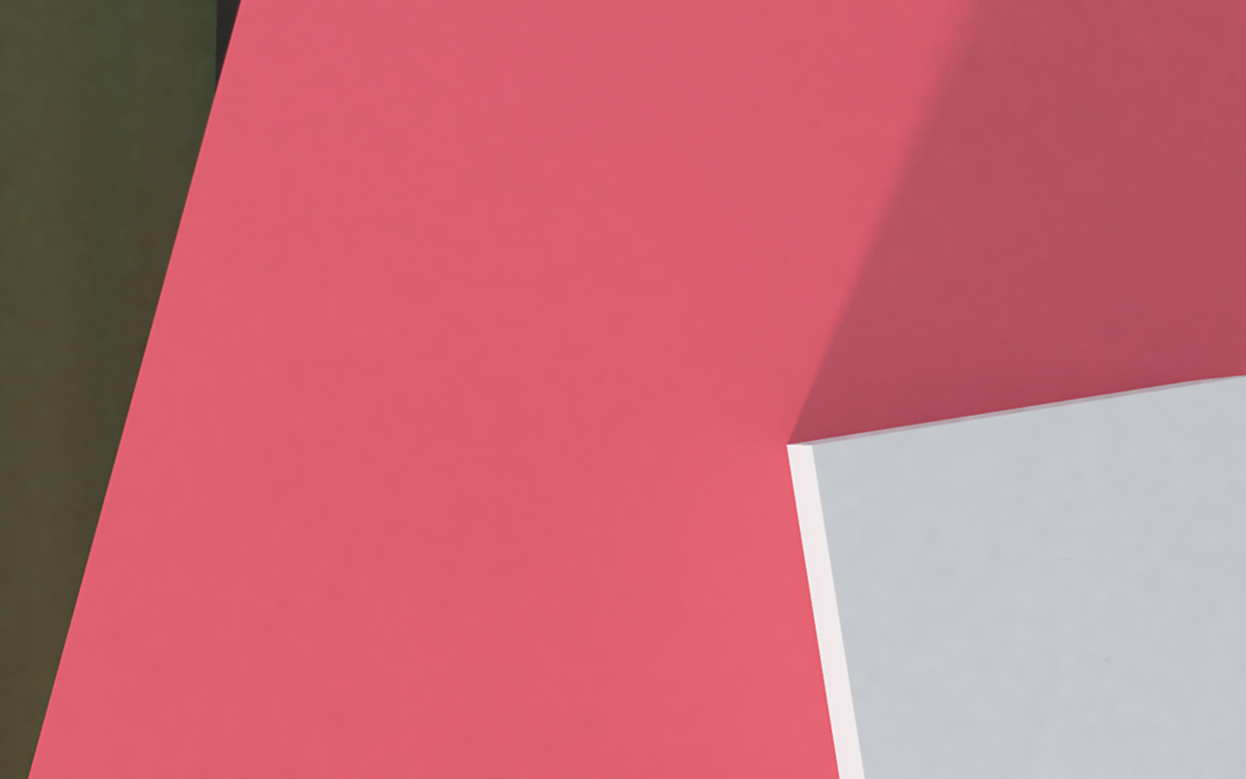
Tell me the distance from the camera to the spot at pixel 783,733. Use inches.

The spot at pixel 783,733 has a depth from the camera of 14.2 inches.

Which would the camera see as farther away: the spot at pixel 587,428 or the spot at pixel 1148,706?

Checking the spot at pixel 587,428 against the spot at pixel 1148,706, the farther from the camera turns out to be the spot at pixel 587,428.

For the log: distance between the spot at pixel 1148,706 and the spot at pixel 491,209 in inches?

As the crow flies, the spot at pixel 1148,706 to the spot at pixel 491,209 is 3.8 inches.

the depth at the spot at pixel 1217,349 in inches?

The distance between the lens and the spot at pixel 1217,349 is 14.2 inches.

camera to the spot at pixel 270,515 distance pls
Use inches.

The camera sees the spot at pixel 270,515 at a depth of 14.2 inches.

